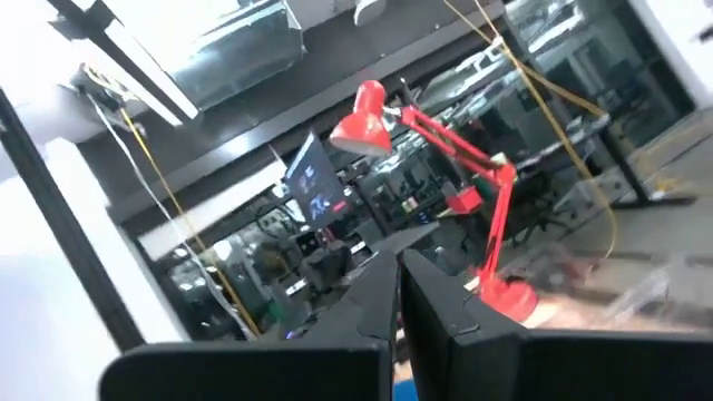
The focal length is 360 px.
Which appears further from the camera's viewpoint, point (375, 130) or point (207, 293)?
point (207, 293)

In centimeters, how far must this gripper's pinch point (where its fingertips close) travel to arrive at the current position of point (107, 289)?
77.9

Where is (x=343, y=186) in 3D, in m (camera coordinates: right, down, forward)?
(-0.064, -0.056, 1.286)

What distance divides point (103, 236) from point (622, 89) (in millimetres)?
5819

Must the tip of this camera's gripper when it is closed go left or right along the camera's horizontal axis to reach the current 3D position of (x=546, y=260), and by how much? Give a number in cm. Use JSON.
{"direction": "right", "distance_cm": 34.4}

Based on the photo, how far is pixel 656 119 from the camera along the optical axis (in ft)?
13.531

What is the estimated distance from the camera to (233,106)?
12.912ft

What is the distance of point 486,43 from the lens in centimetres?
423.8

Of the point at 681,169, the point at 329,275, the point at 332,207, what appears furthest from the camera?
the point at 681,169

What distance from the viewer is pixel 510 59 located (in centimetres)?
419.8

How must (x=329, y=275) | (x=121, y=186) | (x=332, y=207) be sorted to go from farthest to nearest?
(x=121, y=186), (x=332, y=207), (x=329, y=275)

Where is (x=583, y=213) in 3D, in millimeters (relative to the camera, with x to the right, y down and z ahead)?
(2222, 110, 3588)

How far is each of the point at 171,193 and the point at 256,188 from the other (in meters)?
0.877

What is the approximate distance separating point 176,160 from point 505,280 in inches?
151.86

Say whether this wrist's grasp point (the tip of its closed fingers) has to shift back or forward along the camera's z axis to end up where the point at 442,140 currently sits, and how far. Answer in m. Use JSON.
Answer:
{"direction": "forward", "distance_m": 0.625}

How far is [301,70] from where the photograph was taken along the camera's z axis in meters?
4.100

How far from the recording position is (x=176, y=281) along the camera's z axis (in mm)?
3668

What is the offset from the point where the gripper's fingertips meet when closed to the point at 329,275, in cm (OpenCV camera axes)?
(-6.7, 10.8, 51.5)

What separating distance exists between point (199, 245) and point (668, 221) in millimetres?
4122

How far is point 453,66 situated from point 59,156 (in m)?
4.260

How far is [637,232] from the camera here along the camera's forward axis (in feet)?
8.881

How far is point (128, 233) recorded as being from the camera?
12.154ft

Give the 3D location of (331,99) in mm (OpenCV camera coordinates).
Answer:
(-344, -1166, 4091)

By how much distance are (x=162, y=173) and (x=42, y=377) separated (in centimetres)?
199.6

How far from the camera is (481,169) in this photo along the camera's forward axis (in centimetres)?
73.7

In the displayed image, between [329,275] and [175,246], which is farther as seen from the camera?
[175,246]
